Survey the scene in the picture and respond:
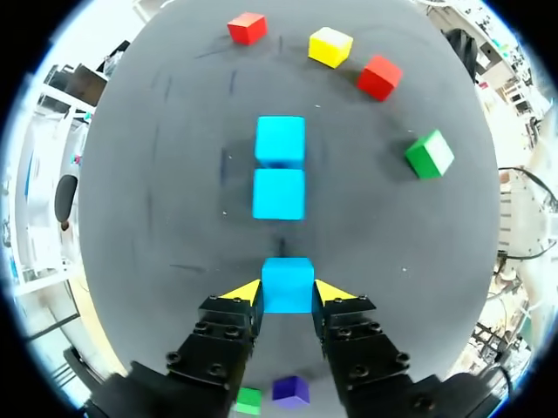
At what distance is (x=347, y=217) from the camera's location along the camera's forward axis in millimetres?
138

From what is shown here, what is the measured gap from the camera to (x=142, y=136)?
0.143m

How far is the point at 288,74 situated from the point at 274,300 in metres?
0.187

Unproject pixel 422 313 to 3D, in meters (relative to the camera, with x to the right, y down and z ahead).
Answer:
(0.147, 0.109, 0.137)

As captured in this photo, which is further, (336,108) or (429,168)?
(336,108)

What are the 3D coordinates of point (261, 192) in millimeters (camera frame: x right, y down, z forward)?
(-16, -12, 110)

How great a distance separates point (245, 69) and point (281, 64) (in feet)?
0.118

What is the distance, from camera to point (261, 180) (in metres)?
0.110

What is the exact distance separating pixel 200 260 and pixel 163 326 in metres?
0.113

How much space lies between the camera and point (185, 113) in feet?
0.463

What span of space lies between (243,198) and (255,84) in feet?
0.354

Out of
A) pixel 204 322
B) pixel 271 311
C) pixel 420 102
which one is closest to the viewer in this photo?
pixel 204 322

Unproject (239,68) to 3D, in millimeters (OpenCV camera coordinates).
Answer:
(-49, -147, 139)

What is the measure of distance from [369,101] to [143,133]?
237 millimetres

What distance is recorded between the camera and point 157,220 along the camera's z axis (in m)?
0.143

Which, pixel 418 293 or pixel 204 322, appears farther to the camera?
pixel 418 293

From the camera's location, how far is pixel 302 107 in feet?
0.453

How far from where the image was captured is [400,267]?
137mm

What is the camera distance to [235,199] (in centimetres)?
14.1

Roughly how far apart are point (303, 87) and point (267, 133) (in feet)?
0.244

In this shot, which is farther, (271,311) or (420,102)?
(420,102)

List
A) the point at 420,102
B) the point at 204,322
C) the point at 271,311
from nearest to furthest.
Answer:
the point at 204,322
the point at 271,311
the point at 420,102

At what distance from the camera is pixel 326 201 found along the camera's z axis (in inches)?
5.46
